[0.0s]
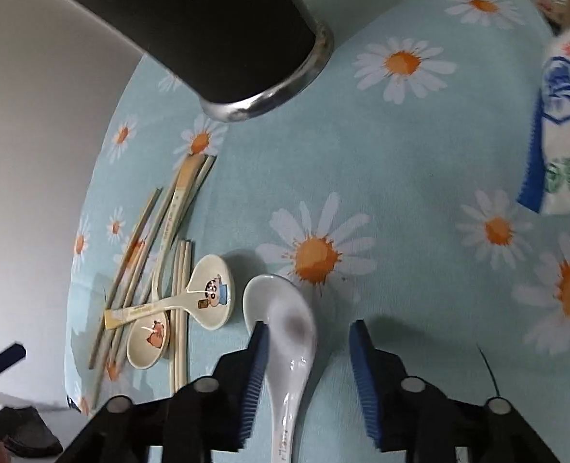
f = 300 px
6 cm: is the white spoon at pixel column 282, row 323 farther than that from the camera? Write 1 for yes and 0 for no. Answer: 1
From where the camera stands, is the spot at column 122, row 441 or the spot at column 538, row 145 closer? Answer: That's the spot at column 122, row 441.
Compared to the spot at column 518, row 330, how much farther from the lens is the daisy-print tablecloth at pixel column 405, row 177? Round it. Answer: The daisy-print tablecloth at pixel column 405, row 177 is 4 cm farther back.
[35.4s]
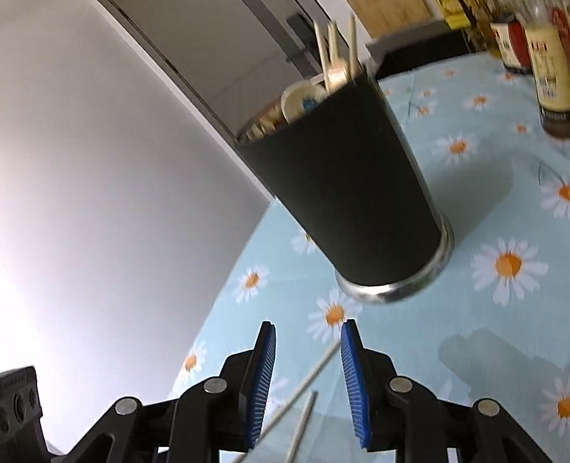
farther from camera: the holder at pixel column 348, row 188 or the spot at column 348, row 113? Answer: The holder at pixel column 348, row 188 is more distant.
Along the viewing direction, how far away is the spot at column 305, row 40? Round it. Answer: It's 106 cm away.
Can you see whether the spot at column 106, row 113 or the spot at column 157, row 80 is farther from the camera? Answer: The spot at column 157, row 80, I'd say.
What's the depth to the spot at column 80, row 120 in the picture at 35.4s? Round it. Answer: Around 111 cm.
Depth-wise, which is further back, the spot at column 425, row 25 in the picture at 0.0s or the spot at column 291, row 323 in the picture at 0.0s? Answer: I'd go with the spot at column 425, row 25 in the picture at 0.0s.
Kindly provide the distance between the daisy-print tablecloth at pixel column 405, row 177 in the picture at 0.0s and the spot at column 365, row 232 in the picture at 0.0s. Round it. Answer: approx 3 cm
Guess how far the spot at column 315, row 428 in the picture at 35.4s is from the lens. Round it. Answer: 18 cm from the camera.
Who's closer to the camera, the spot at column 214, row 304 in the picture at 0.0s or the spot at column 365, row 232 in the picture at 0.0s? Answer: It looks like the spot at column 365, row 232 in the picture at 0.0s is nearer.
